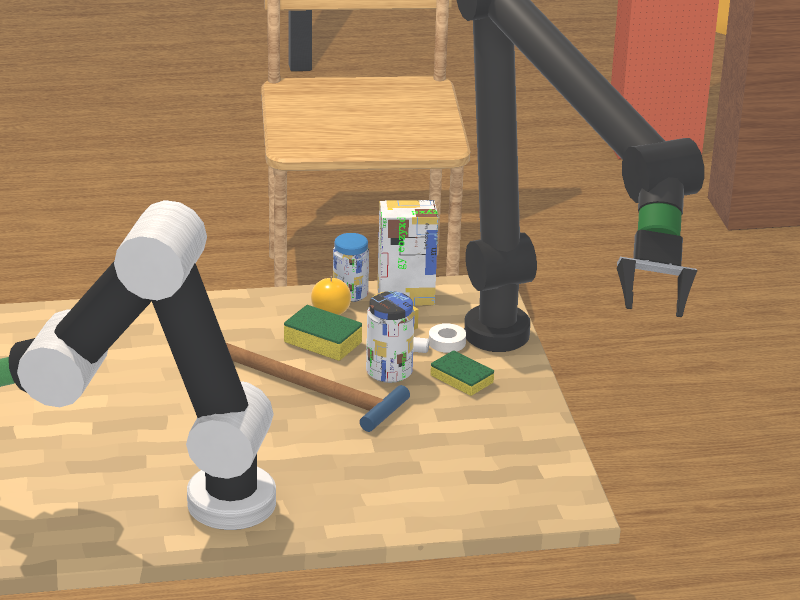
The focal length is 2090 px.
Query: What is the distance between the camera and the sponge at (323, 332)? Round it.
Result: around 11 feet
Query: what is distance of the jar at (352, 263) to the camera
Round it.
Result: around 12 feet
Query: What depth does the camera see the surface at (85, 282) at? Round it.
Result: around 16 feet
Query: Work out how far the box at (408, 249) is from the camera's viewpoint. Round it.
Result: around 12 feet
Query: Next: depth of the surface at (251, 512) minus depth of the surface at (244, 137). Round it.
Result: around -8 feet
